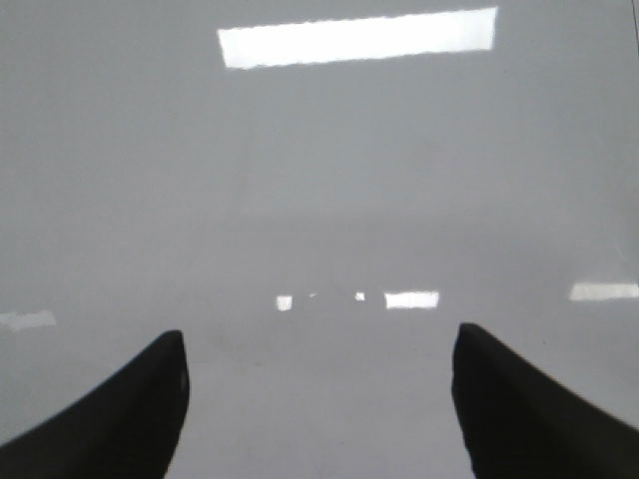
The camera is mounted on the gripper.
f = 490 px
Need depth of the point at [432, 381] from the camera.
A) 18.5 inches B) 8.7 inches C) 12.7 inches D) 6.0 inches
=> C)
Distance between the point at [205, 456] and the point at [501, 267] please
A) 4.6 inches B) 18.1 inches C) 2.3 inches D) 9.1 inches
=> D)
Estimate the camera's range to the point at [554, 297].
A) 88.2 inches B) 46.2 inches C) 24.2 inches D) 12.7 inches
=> D)
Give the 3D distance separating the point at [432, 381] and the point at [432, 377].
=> 0.1 inches.
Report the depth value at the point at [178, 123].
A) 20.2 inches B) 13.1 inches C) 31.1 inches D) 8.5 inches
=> B)
